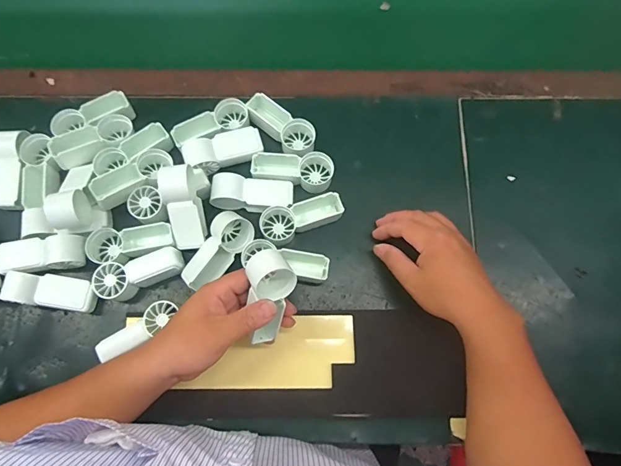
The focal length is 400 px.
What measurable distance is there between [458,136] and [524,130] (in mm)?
83

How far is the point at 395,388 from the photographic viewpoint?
17.11 inches

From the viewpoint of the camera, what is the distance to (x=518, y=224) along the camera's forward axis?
485 millimetres

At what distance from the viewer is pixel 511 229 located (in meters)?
0.483

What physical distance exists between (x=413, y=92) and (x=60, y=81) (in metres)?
0.462

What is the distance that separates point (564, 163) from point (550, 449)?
32.0cm

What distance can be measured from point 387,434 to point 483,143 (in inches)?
14.04

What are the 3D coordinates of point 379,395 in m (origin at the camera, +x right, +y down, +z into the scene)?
(0.072, 0.172, 0.432)

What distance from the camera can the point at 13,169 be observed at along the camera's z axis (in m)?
0.453

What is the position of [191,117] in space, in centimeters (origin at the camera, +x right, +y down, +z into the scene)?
(-14.1, -13.6, 47.0)

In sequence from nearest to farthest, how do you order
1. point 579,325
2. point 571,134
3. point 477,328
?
point 477,328
point 579,325
point 571,134

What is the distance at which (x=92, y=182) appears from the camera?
42.8 centimetres

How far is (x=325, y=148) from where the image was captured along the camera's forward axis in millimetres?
496

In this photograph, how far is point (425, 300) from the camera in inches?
15.85

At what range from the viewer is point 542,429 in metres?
0.369

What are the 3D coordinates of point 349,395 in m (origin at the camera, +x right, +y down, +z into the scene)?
(0.040, 0.171, 0.428)

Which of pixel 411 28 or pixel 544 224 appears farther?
pixel 411 28

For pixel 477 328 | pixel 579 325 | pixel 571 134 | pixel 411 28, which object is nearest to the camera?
pixel 477 328

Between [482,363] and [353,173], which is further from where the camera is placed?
[353,173]

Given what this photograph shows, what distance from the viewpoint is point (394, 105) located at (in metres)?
0.518

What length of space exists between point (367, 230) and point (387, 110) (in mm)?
159

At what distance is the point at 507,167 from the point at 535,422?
283 millimetres

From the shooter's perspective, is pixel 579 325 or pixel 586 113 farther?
pixel 586 113
